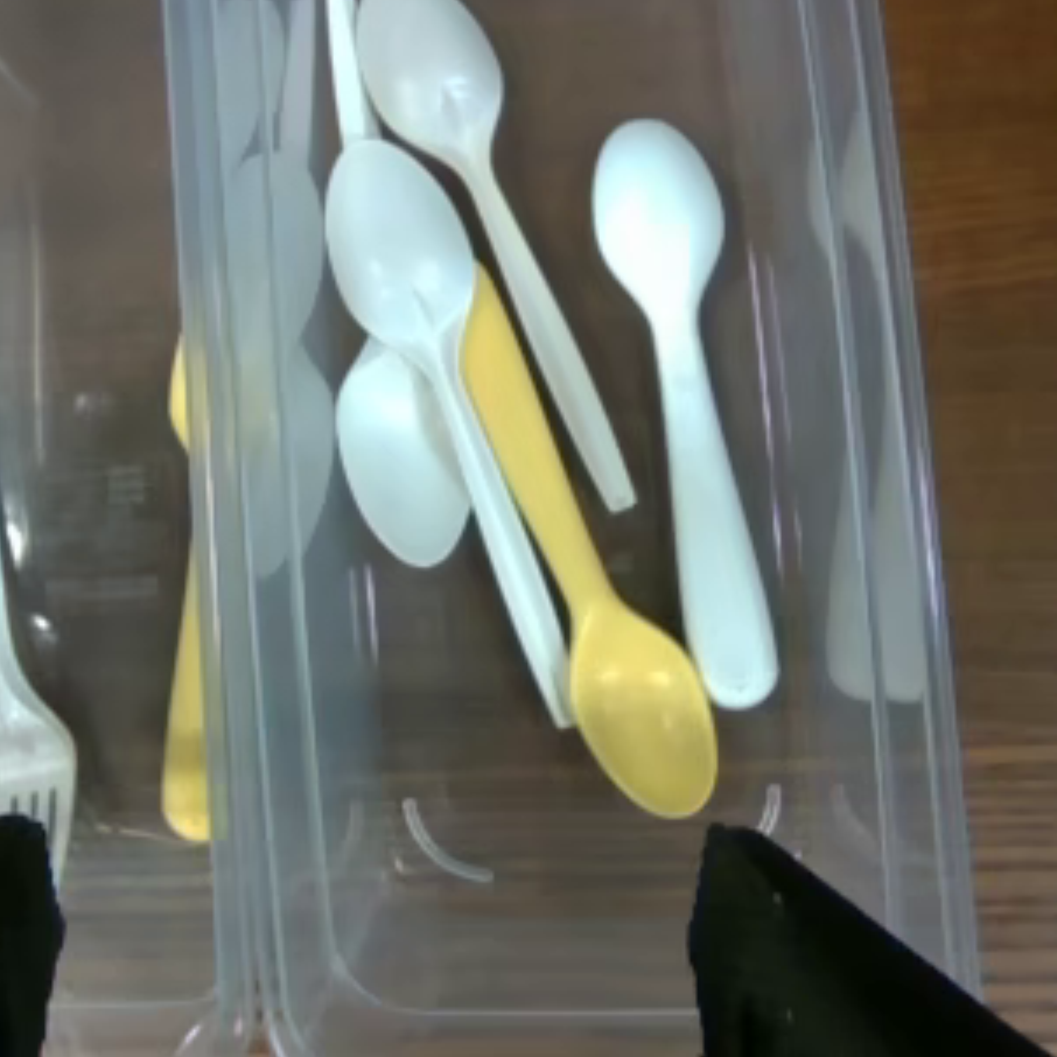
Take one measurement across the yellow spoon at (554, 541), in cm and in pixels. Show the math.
Physical span ≈ 12.8 cm
Opposite edges: (462, 366), (694, 809)
Span in pixels = √((694 - 462)² + (809 - 366)²) = 500 px
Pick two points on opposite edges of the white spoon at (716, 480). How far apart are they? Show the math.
Physical span ≈ 15.4 cm
Opposite edges: (638, 125), (764, 695)
Span in pixels = √((764 - 638)² + (695 - 125)²) = 584 px
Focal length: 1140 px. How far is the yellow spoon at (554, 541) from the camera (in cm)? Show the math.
Distance = focal length · physical span / span in pixels = 1140 · 12.8 / 500 = 29.2 cm
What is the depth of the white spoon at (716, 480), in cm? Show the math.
Distance = focal length · physical span / span in pixels = 1140 · 15.4 / 584 = 30.1 cm
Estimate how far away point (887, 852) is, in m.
0.292
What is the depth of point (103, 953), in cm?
32.4
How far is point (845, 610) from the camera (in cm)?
29.8
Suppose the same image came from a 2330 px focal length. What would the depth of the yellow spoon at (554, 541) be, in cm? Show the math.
Distance = focal length · physical span / span in pixels = 2330 · 12.8 / 500 = 59.6 cm
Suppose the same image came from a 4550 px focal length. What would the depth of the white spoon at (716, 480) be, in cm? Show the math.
Distance = focal length · physical span / span in pixels = 4550 · 15.4 / 584 = 120.0 cm
